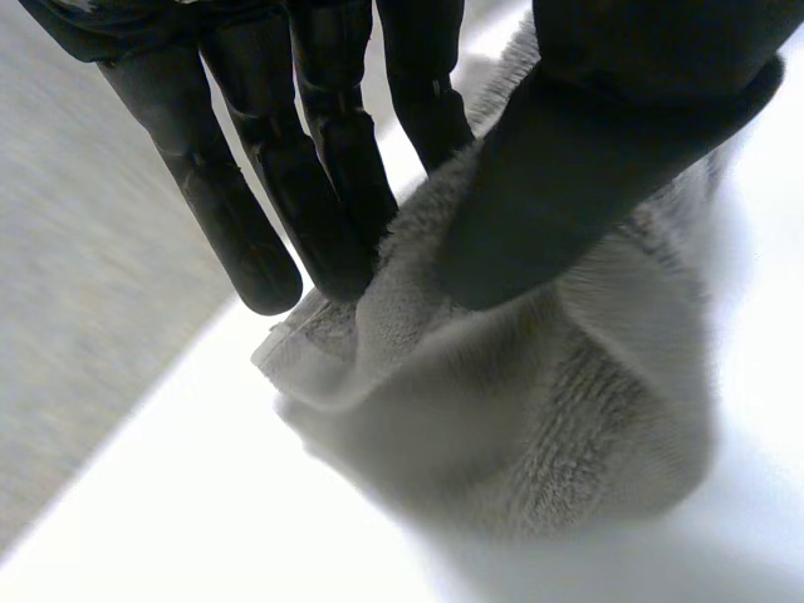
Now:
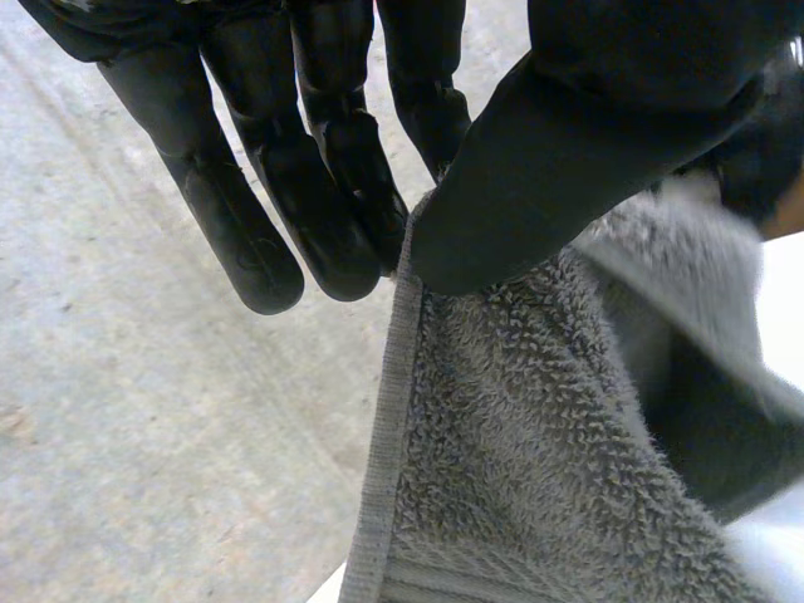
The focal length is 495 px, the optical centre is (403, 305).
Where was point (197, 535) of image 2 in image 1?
[50, 291]
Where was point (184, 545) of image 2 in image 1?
[36, 301]
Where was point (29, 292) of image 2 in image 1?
out of view
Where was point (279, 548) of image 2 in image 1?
[149, 299]
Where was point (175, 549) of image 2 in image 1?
[26, 305]
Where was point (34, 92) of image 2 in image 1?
out of view
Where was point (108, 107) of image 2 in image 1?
out of view
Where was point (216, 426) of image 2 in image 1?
[40, 175]
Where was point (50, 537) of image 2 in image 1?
out of view
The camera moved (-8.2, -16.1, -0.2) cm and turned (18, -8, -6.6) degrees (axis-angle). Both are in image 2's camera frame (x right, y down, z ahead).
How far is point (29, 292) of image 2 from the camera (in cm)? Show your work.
In image 1: out of view, so can't triangulate
Depth by eye ~ 58.2 cm
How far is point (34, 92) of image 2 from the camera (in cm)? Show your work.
In image 1: out of view, so can't triangulate
Depth by eye ~ 61.9 cm
